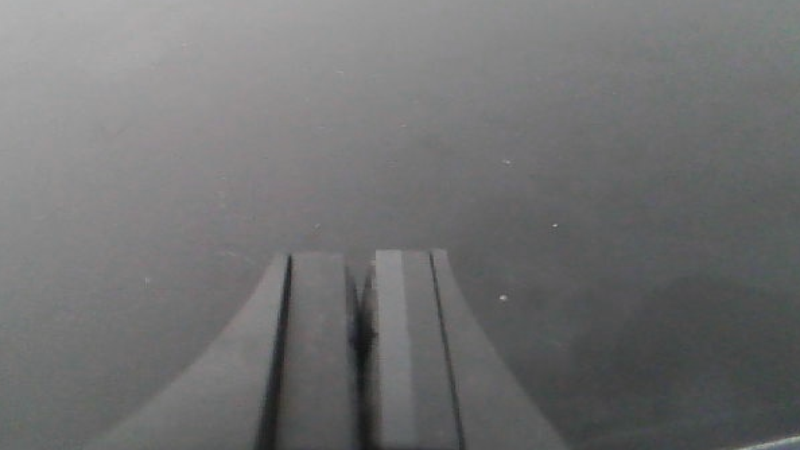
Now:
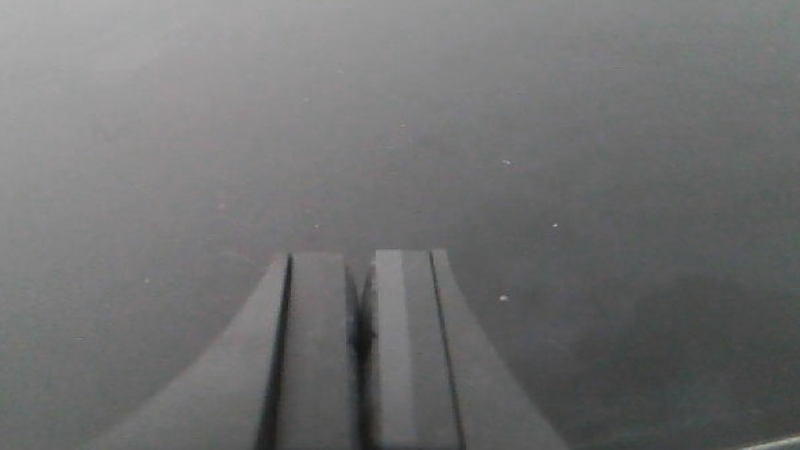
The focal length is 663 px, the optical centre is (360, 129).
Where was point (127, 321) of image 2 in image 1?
[126, 321]
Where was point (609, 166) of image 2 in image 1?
[610, 165]
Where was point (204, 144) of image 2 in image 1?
[203, 144]
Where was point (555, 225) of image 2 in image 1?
[556, 225]
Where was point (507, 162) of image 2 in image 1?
[507, 161]
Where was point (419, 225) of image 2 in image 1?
[419, 225]
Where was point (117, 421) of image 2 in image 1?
[116, 421]
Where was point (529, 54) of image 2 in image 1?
[530, 54]
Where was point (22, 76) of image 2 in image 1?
[21, 76]
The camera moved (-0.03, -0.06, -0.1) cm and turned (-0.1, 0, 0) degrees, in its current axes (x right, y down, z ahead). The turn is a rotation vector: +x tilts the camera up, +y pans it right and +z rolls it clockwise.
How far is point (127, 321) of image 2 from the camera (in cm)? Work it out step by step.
In image 1: (126, 321)
Lens distortion: small
Without the rotation = (126, 321) rotated by (0.1, 0, 0) degrees = (126, 320)
Disparity in x = 126 - 127 = -1 px, too small to triangulate
Estimated depth: about 28.6 cm
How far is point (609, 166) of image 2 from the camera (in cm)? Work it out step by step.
In image 1: (610, 165)
Lens distortion: small
Without the rotation = (610, 165) rotated by (0.1, 0, 0) degrees = (610, 164)
Disparity in y = 164 - 166 = -2 px, too small to triangulate
Estimated depth: about 28.6 cm
